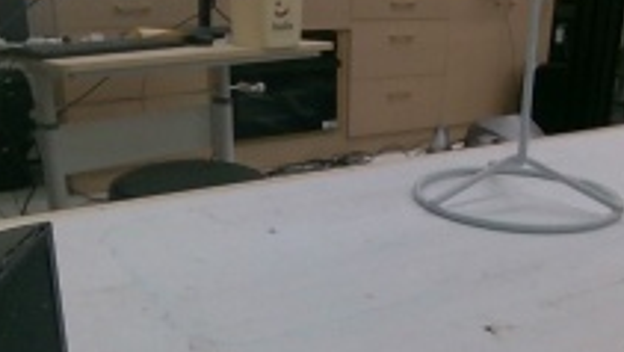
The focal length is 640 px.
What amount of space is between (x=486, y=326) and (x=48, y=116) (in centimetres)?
167.6

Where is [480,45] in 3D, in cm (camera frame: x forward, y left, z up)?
(328.5, -84.1, 64.6)

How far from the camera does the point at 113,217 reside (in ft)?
1.338

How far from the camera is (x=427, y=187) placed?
47.2 cm

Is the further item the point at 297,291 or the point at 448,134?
the point at 448,134

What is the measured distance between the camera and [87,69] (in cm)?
137.8

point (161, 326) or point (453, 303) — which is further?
point (453, 303)

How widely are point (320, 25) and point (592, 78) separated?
1216mm

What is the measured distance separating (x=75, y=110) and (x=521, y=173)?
87.99 inches

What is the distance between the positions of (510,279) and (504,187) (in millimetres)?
161

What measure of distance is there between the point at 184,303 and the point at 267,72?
8.760 ft

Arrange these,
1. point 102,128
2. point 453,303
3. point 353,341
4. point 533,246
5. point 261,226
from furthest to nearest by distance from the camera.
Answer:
point 102,128 > point 261,226 > point 533,246 > point 453,303 > point 353,341

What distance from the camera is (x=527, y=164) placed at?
51.1 centimetres

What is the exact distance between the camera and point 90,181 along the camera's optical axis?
2.238 metres

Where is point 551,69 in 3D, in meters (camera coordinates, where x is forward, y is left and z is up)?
(2.819, -1.028, 0.453)

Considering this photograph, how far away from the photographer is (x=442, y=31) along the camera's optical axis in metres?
3.178

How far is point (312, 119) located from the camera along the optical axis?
307.2cm

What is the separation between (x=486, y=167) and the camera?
19.74 inches

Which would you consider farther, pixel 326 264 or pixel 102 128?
pixel 102 128

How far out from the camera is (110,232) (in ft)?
1.264

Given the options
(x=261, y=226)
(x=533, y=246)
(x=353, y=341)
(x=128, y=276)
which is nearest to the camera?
(x=353, y=341)

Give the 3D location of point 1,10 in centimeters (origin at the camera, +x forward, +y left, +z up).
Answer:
(167.0, 80.6, 42.7)

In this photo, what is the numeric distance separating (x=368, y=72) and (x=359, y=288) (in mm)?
2832
